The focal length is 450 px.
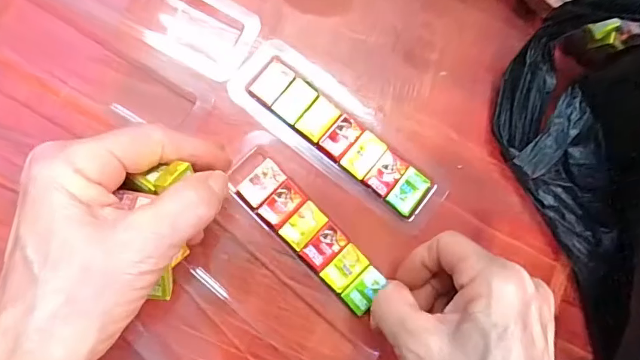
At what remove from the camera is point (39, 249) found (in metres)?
0.15

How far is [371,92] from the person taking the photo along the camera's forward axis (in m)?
0.28

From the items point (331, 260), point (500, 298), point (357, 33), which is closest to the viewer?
point (500, 298)

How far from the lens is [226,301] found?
25.3cm

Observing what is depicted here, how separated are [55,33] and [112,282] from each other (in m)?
0.18

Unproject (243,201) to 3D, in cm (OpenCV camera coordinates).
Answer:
(-4.3, 1.2, 25.3)

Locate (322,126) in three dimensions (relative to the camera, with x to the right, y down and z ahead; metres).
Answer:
(0.002, -0.031, 0.262)

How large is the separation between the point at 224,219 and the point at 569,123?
204 mm

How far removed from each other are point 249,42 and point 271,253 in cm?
12.4

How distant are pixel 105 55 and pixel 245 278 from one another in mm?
152

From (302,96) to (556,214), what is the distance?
0.17m

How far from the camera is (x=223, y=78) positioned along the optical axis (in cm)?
26.0

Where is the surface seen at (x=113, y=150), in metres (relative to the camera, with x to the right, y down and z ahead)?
(-0.080, -0.011, 0.174)

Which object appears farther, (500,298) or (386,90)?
(386,90)

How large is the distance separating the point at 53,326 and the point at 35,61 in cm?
17.6

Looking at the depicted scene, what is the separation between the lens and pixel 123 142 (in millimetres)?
176

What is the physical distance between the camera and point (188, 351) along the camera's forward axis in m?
0.25

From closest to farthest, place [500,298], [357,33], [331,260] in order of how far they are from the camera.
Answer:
[500,298] < [331,260] < [357,33]

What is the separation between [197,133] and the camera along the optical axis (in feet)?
0.84

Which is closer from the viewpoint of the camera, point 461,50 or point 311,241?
point 311,241

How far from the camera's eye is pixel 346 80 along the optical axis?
0.28m

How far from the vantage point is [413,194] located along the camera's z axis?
0.26 metres
